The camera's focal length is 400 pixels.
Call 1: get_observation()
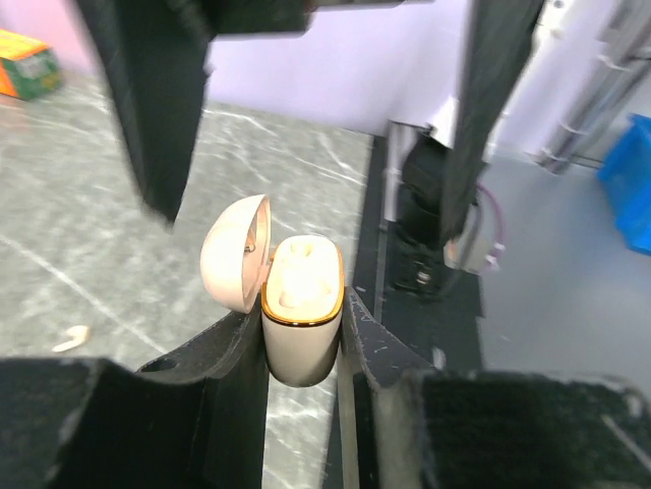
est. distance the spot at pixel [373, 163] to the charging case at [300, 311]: 22.8in.
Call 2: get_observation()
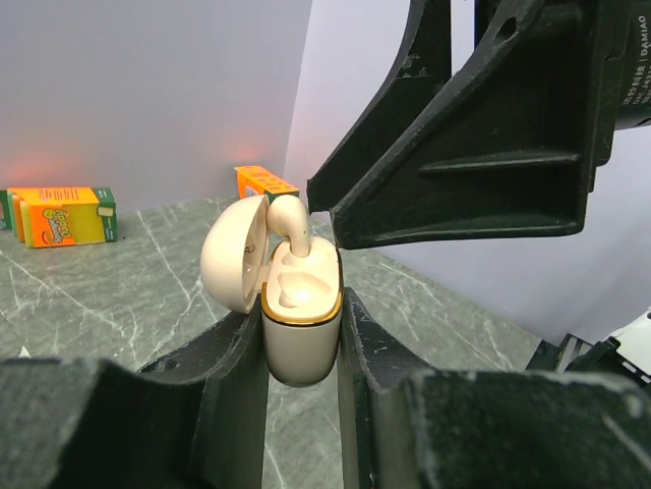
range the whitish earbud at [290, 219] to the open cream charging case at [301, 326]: 1.8in.
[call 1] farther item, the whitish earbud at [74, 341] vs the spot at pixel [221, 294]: The whitish earbud at [74, 341].
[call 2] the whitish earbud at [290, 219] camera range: 5.3in.
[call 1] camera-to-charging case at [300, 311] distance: 4.1in.
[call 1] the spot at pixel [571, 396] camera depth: 1.3in.
